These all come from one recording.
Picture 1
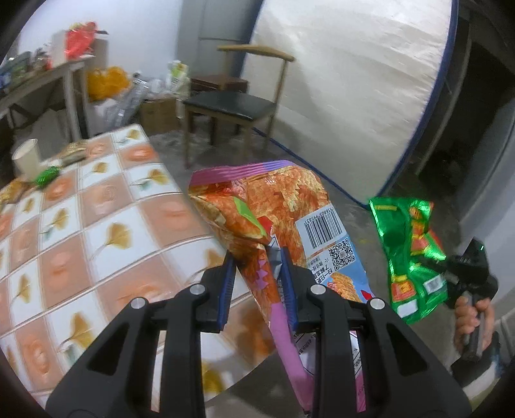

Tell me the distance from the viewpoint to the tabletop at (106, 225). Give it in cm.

21.2 cm

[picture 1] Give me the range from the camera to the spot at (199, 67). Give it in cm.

133.2 cm

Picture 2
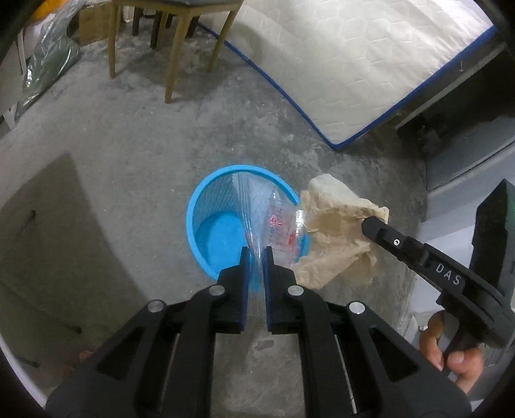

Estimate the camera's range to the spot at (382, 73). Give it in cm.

55.1 cm

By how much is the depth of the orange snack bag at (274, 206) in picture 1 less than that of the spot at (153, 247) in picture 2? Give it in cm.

32.0 cm

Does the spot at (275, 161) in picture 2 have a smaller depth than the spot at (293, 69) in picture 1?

Yes

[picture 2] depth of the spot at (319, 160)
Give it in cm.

84.4 cm

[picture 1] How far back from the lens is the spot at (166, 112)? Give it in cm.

126.1 cm

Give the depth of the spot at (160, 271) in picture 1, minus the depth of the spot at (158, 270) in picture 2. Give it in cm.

-25.4 cm

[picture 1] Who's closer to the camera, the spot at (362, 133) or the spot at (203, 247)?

The spot at (203, 247)

